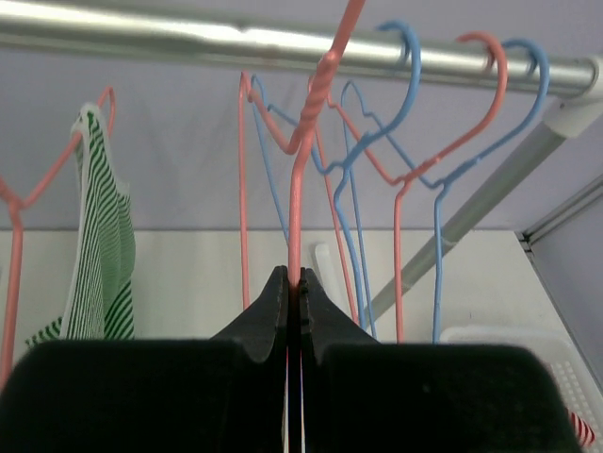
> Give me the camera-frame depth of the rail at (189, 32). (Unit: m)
0.125m
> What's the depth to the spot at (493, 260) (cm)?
83.0cm
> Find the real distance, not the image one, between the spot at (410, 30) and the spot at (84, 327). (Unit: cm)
28.3cm
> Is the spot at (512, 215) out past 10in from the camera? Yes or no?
yes
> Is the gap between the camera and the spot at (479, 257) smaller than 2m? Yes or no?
yes
